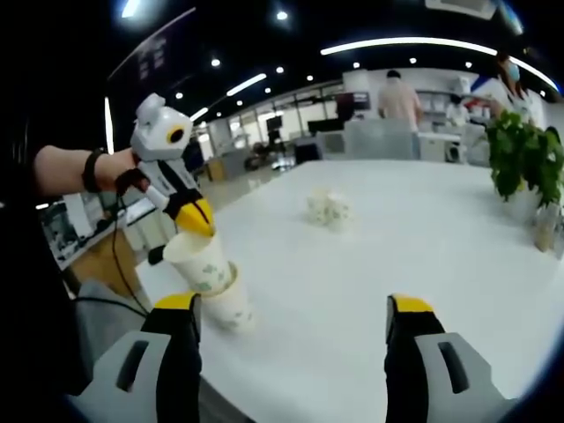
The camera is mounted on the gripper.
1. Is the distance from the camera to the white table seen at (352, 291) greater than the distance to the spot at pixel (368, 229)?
no
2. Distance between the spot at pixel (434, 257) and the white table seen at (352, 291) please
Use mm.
176 millimetres
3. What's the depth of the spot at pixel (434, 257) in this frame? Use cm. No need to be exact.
27 centimetres
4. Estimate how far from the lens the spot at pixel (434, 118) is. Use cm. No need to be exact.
305 centimetres
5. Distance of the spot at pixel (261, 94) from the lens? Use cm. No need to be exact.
485 centimetres
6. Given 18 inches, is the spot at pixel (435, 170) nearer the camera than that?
no
